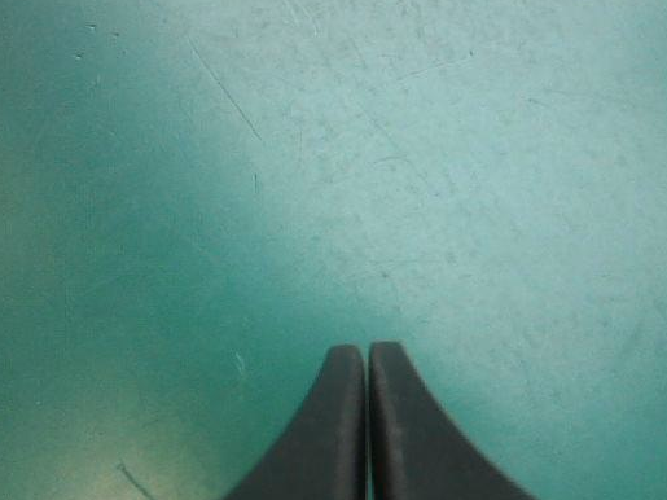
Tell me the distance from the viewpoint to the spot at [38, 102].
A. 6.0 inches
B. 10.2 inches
B. 10.2 inches
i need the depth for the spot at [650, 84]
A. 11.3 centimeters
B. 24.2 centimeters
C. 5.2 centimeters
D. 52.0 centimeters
B. 24.2 centimeters
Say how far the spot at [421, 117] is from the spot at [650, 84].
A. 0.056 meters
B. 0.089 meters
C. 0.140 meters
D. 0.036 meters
B. 0.089 meters
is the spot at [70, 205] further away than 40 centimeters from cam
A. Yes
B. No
B. No
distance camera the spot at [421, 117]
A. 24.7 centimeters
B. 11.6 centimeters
A. 24.7 centimeters
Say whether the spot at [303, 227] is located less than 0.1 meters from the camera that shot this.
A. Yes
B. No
B. No
